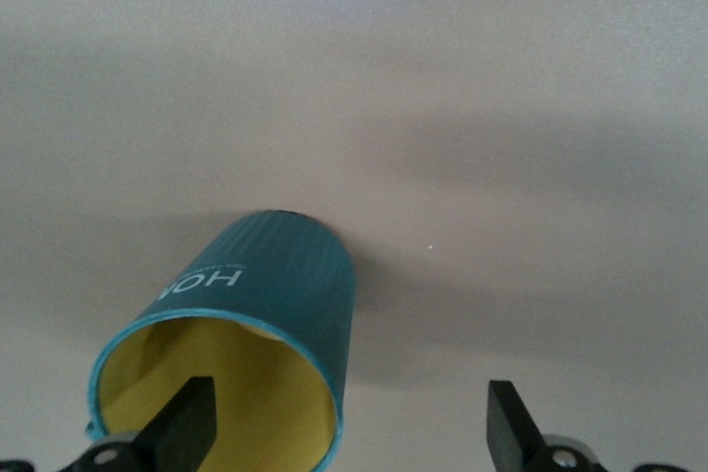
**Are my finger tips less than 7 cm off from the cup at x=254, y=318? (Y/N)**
Y

